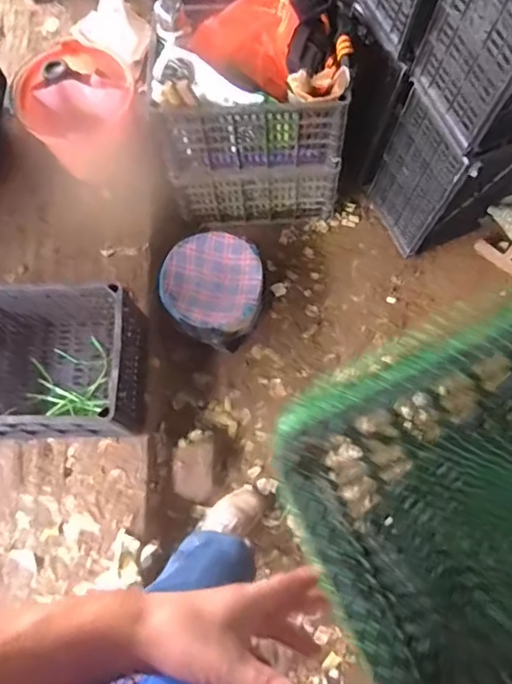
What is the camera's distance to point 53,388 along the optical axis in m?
1.222

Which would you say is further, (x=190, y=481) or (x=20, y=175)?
(x=20, y=175)

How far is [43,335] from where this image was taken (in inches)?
50.72

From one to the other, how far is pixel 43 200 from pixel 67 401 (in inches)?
22.14

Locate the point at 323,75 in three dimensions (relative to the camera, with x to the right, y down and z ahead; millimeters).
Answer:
(145, -570, 1108)

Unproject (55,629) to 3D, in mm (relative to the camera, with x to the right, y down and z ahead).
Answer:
(-115, 165, 305)

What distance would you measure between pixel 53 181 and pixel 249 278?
0.593 meters

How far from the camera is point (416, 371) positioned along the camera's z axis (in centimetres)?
29.3

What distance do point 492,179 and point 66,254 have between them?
43.06 inches

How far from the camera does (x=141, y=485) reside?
3.882ft

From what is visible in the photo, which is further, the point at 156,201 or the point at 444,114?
the point at 156,201

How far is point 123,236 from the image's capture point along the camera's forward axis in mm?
1365

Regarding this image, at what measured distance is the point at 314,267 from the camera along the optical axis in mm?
1484

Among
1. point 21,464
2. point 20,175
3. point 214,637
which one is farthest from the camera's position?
point 20,175

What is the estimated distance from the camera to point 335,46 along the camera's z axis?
45.82 inches

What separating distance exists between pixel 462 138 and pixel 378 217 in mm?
435

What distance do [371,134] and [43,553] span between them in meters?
1.296

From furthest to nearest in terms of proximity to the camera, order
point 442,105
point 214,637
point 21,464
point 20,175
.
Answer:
point 20,175, point 21,464, point 442,105, point 214,637

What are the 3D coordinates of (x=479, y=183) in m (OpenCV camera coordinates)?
(0.538, -0.381, 1.240)

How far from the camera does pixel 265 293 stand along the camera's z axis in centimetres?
141.8

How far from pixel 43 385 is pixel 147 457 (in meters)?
0.290

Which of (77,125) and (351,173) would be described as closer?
(77,125)

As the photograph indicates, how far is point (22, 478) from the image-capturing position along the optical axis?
119.7 centimetres
